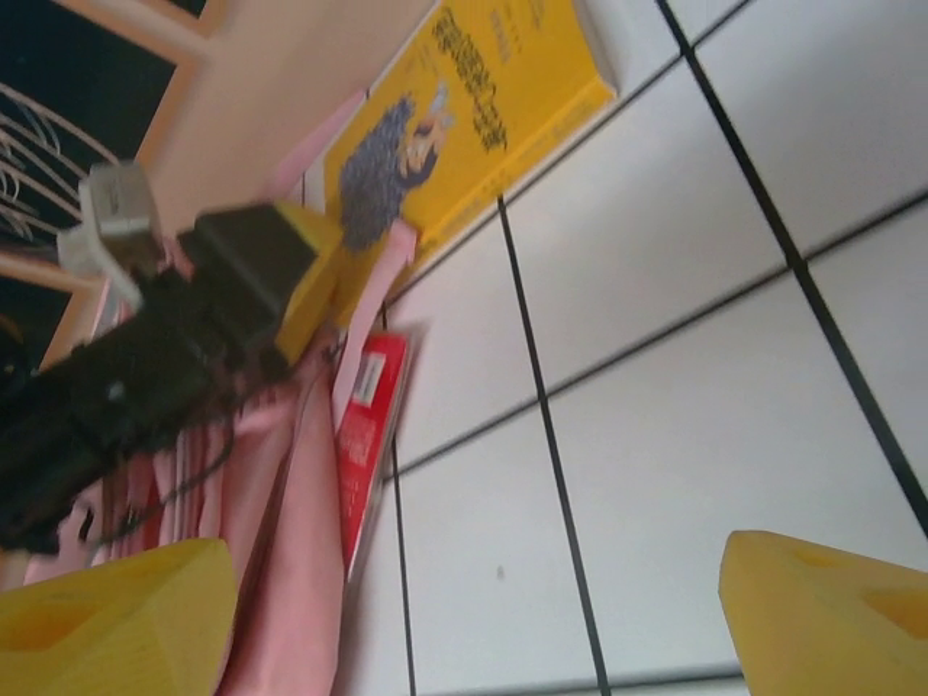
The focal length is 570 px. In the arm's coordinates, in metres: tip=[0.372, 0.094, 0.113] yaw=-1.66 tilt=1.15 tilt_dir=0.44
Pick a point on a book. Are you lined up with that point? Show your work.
Book: pixel (366, 434)
Where the gripper would land if it went straight down: (755, 584)
Gap right in the image: about -0.176 m
Gap up in the image: about 0.084 m
Image right, in the arm's axes = (cos(yaw), sin(yaw)) = (cos(-1.66), sin(-1.66)) = (-0.089, -0.996)
Image up, in the arm's axes = (-sin(yaw), cos(yaw)) = (0.996, -0.089)
Move = gap right * image right + gap up * image up = -0.176 * (-0.089, -0.996) + 0.084 * (0.996, -0.089) = (0.099, 0.168) m
New position = tip + move = (0.372, 0.094) + (0.099, 0.168) = (0.471, 0.262) m
Length of the move = sqrt(0.099^2 + 0.168^2) = 0.195 m
Lined up (within 0.02 m)? 0.195 >= 0.02, so no
